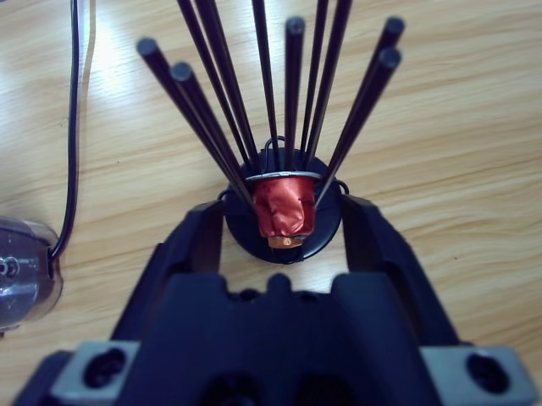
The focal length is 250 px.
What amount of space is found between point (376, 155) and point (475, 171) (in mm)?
97

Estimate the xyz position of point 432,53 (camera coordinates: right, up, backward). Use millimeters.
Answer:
(168, 176, -270)

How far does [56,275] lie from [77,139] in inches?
5.44

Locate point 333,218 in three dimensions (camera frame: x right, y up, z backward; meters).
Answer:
(0.051, -0.003, -0.229)

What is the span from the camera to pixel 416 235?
0.766 ft

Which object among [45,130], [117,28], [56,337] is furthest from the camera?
[117,28]

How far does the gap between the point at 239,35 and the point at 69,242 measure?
0.279 m

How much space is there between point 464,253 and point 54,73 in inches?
18.44

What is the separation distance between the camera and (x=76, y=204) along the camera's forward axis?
9.68 inches

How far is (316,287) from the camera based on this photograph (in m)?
0.227

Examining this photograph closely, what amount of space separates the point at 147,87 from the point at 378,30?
260 mm

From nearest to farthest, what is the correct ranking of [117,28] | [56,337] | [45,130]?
[56,337]
[45,130]
[117,28]

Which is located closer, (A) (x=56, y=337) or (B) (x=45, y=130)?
(A) (x=56, y=337)

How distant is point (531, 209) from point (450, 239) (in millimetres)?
89

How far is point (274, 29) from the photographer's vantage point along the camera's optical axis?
0.279 meters

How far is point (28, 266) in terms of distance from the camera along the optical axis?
0.201m

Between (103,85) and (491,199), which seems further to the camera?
(103,85)

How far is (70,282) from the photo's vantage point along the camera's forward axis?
0.232 m

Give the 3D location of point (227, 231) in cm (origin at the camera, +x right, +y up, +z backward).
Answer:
(-4.8, -1.5, -23.8)

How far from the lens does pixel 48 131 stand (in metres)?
0.261

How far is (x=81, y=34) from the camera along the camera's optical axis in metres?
0.285

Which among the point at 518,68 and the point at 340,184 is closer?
the point at 340,184

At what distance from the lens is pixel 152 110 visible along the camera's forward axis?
26.3cm
